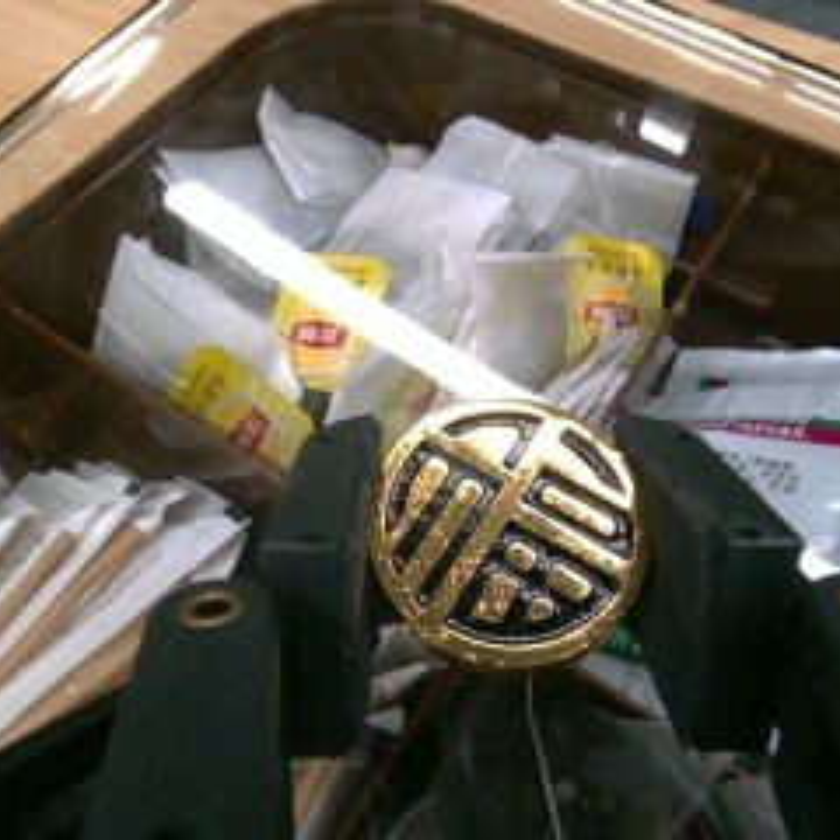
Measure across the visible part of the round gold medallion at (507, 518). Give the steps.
True size ≈ 3.0 cm
Opposite edges: (507, 404), (507, 666)
Size in pixels = 666 − 404 = 262 px
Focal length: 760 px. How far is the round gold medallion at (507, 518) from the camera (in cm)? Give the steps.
Distance = focal length × true size ÷ size in pixels = 760 × 3.0 ÷ 262 = 8.7 cm
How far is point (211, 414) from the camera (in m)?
0.16
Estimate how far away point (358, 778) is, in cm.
11.4
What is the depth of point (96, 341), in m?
0.18
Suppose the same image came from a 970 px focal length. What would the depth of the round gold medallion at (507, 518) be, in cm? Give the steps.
Distance = focal length × true size ÷ size in pixels = 970 × 3.0 ÷ 262 = 11.1 cm
